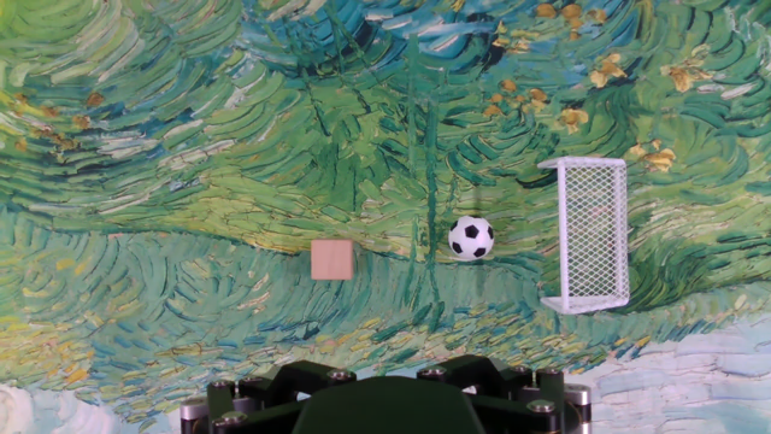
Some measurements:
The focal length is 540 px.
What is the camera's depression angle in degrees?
Approximately 90 deg
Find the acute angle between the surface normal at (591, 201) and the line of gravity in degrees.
Approximately 3 deg
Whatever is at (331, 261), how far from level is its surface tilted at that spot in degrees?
Approximately 1 deg
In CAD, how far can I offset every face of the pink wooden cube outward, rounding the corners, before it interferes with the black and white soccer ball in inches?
Approximately 2.9 in
